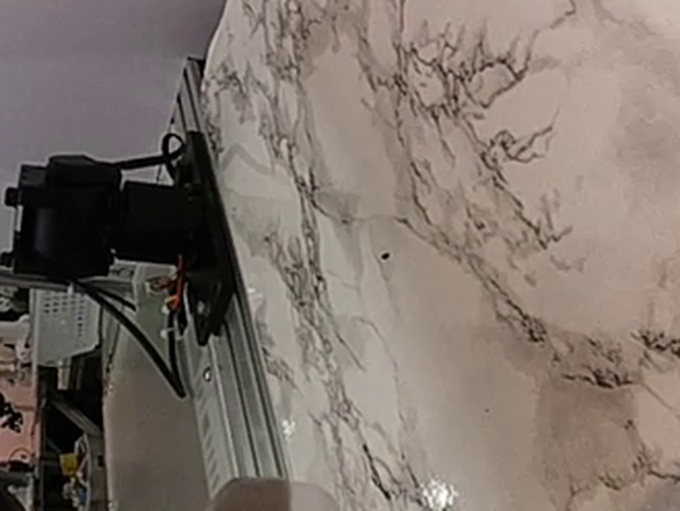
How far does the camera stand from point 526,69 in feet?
0.707

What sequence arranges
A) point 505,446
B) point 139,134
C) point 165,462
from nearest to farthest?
point 505,446 → point 165,462 → point 139,134

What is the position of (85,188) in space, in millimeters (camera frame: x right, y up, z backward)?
(-178, 47, -473)

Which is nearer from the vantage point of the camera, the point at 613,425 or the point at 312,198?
the point at 613,425

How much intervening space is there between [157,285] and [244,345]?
28.8cm

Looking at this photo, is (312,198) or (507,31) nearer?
(507,31)

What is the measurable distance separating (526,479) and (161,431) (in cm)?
48.6

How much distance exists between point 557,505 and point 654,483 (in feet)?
0.116

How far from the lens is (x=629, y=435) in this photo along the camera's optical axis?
165mm

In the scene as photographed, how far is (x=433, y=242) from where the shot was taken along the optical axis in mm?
258

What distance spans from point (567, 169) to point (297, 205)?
0.205m

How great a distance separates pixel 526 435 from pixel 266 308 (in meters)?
0.230

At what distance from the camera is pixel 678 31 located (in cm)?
15.9

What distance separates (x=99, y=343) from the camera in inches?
42.25

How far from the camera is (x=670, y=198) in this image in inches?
6.36

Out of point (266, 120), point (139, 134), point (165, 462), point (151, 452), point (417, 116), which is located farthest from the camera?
point (139, 134)

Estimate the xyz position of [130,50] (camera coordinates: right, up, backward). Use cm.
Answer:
(-20.0, 20.0, -64.7)

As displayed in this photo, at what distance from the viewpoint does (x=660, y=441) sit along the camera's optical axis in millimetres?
156

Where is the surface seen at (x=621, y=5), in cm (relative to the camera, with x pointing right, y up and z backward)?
(7.9, 6.6, -17.7)

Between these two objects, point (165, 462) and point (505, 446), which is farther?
point (165, 462)

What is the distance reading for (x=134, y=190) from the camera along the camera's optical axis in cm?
51.1

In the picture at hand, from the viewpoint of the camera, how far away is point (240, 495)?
7.6 cm

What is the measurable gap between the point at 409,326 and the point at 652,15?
14.4 cm
